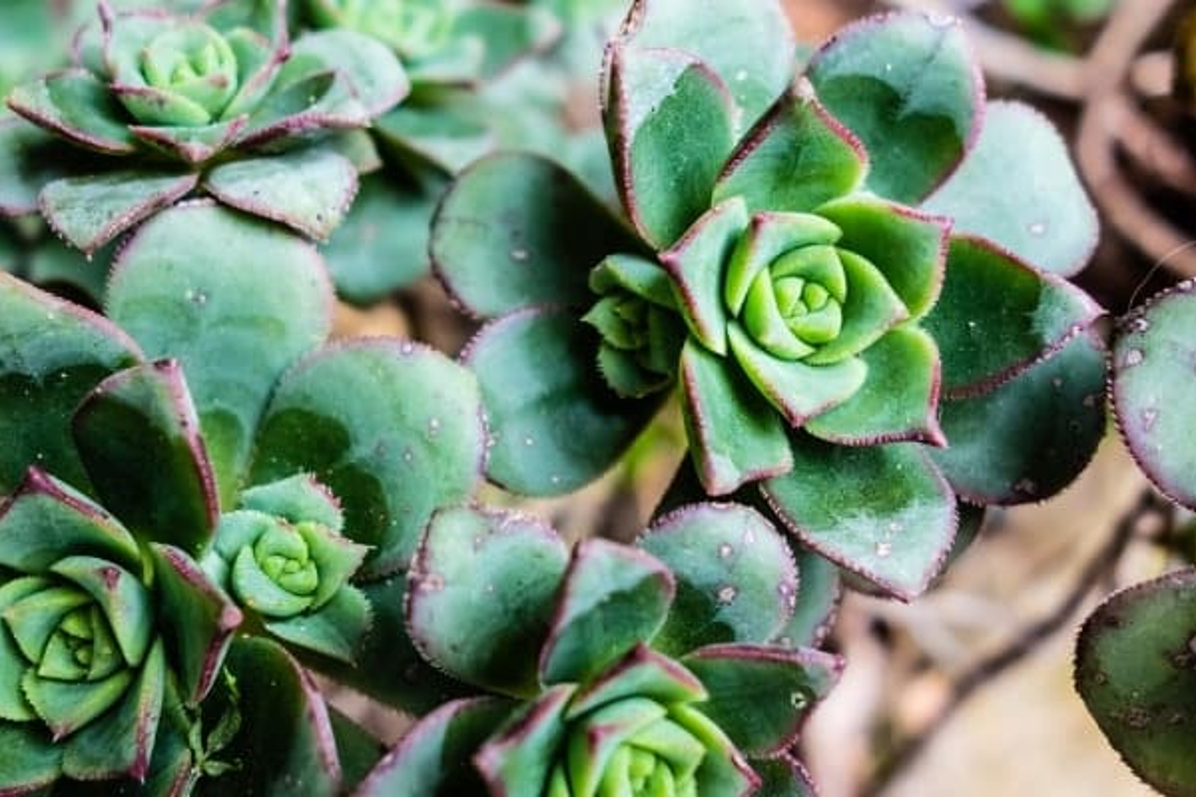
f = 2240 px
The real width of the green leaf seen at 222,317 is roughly 26 millimeters.
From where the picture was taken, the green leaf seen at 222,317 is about 293 millimeters away.
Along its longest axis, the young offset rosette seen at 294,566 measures 25 millimeters.
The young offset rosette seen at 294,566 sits 278 millimeters from the camera.
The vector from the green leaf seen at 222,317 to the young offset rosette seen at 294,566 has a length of 36 millimeters.
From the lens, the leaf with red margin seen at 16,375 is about 281 millimeters away.
